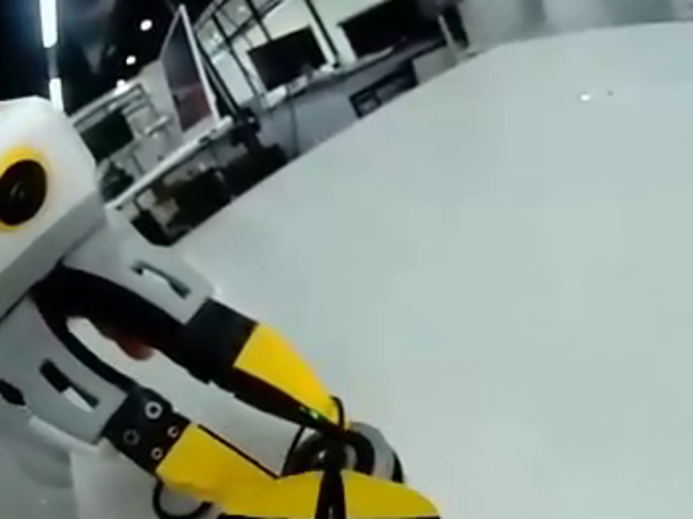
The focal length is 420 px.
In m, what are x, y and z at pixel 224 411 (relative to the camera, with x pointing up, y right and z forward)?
(-0.085, -0.067, 0.216)

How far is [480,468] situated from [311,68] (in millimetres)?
2720

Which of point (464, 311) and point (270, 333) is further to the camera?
point (464, 311)

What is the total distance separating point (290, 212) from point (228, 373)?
341 mm

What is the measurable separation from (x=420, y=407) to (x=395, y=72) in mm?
2146

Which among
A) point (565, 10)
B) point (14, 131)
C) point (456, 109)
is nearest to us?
point (14, 131)

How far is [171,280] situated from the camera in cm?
15.1

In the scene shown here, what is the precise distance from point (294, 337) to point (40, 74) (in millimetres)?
4280

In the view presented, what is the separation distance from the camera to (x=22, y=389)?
0.344ft

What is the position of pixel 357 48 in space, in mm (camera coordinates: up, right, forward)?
(1691, 102, 3062)

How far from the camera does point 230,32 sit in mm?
4088

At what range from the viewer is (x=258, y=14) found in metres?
3.779

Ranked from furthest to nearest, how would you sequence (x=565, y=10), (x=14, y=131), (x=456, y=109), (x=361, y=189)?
1. (x=565, y=10)
2. (x=456, y=109)
3. (x=361, y=189)
4. (x=14, y=131)

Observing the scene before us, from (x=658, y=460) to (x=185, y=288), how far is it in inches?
7.14

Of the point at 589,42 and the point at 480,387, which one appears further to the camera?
the point at 589,42

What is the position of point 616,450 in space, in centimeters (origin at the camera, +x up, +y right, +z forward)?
(-6.4, 9.3, 11.0)

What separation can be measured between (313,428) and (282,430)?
5.3cm

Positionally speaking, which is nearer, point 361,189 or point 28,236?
point 28,236

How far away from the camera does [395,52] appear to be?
2.059 meters

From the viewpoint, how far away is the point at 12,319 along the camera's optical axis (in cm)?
11.4

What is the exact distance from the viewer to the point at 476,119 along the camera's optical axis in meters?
0.481

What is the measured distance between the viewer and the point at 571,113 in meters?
0.377

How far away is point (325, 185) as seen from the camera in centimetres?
49.9
